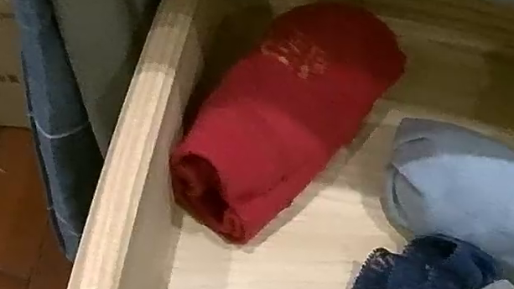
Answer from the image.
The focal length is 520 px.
To slide the red roll at (294, 115) away from the light blue roll at (478, 202), which way should I push it, right or left, from the camera's view?
(a) right (b) left
b
Which way should a virtual pan shift the view, left or right, so that the light blue roll at (478, 202) drifts toward the centre?
(a) right (b) left
a
Someone sharing the camera's viewpoint is told to glance toward the wooden drawer at (133, 160). With 12 o'clock straight ahead, should they glance nearer 3 o'clock or 9 o'clock?
(a) 3 o'clock (b) 9 o'clock
b
If arms enter from the left and right edges of the photo and the nearer arm always does the grasp, should the left arm take the wooden drawer at (133, 160)?
(a) yes (b) no
a
